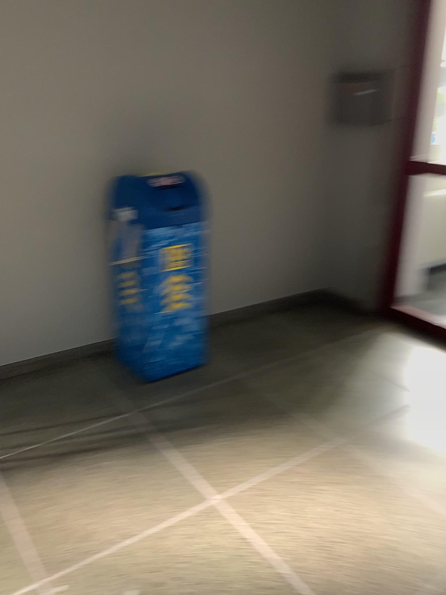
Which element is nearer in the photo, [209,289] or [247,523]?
[247,523]

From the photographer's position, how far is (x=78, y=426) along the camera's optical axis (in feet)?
8.34

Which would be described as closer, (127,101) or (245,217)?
(127,101)

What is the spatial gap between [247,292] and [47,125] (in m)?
1.73

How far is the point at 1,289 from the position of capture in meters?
2.83

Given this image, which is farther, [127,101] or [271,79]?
[271,79]

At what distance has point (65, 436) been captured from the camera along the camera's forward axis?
2.47 m

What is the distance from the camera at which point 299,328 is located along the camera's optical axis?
12.0ft

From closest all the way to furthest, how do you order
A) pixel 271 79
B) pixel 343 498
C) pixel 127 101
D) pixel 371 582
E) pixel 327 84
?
1. pixel 371 582
2. pixel 343 498
3. pixel 127 101
4. pixel 271 79
5. pixel 327 84

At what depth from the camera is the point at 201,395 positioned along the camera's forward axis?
282cm

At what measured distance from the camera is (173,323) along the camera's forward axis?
290cm

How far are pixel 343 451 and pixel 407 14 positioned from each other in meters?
2.63

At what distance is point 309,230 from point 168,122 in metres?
1.38

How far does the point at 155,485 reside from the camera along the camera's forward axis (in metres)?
2.18

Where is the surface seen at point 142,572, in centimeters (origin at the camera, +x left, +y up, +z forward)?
(26, -89, 179)

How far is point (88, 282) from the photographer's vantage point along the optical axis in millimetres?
3109

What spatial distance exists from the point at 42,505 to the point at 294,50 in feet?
9.59

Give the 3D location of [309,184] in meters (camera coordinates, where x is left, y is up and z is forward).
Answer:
(-0.61, 0.79, 3.84)

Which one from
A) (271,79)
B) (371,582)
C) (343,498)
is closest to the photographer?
(371,582)

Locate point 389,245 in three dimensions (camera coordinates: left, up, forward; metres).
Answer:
(-1.13, 0.35, 3.73)

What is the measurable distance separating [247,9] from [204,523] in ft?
9.04

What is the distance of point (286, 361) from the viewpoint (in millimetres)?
3193

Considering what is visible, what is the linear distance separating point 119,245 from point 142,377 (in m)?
0.71
